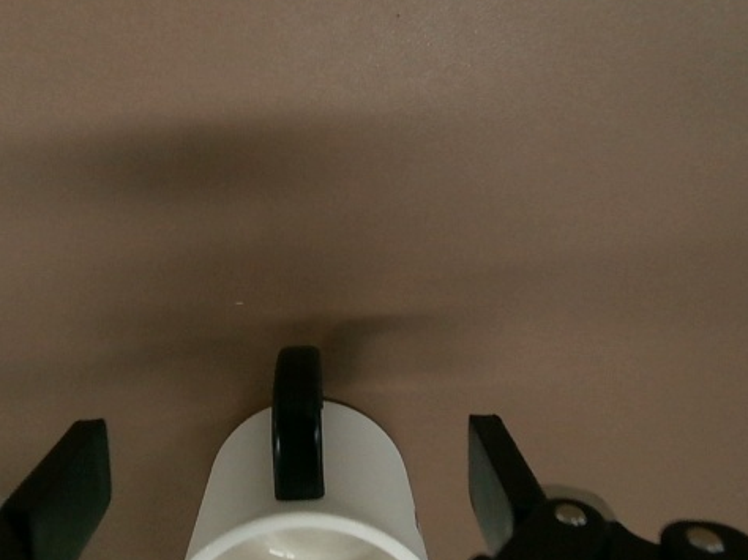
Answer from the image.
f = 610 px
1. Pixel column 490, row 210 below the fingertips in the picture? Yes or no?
no
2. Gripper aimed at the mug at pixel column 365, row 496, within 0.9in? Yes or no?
no
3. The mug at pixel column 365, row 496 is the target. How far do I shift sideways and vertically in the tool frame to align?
0.9in to the right / 1.8in down
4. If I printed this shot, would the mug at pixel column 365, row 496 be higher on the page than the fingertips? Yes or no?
no
